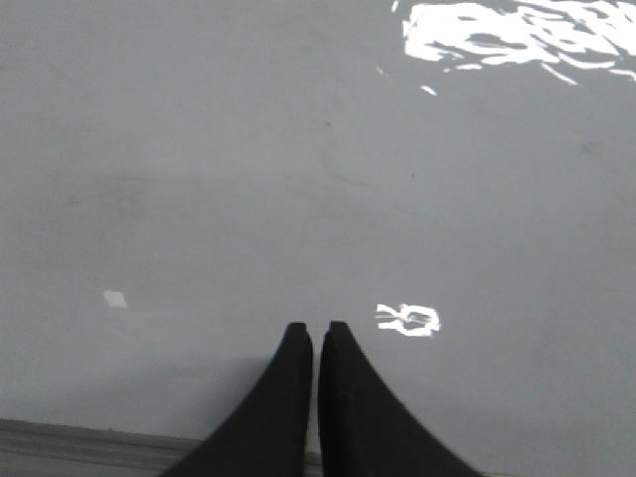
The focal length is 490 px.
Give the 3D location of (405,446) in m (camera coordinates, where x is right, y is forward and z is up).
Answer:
(0.012, 0.068, -0.031)

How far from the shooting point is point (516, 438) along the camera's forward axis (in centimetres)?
14.1

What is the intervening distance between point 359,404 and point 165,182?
0.335ft

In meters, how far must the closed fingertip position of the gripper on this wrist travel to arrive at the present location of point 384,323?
0.036

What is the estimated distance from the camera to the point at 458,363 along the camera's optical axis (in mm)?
144

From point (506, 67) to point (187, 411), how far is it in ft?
0.474

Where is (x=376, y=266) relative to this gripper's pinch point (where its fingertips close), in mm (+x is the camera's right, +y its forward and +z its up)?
(18, 33, 18)

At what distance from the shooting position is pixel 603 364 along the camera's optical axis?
14.1 centimetres

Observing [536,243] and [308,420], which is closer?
[308,420]

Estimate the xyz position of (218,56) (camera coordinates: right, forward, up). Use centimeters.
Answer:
(-3.2, 15.8, 5.2)

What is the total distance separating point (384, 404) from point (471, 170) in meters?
0.091

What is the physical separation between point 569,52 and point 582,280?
7.3 cm

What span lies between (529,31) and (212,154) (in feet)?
0.360

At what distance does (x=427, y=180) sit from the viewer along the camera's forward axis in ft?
0.495

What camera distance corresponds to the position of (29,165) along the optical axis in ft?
0.513

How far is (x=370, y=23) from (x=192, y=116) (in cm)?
6.4

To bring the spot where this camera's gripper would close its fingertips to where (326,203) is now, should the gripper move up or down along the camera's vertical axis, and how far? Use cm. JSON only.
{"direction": "up", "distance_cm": 3.8}

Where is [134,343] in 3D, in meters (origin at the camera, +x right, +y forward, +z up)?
(-0.055, 0.148, -0.037)

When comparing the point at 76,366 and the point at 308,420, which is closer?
the point at 308,420

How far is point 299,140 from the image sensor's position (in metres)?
0.154

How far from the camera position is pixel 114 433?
0.141 m

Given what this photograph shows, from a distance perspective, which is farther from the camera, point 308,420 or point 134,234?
point 134,234

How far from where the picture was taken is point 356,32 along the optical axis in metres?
0.157

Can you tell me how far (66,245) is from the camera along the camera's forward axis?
15.3cm

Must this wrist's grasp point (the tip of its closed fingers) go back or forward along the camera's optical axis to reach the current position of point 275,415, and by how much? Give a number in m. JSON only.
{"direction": "back", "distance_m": 0.041}
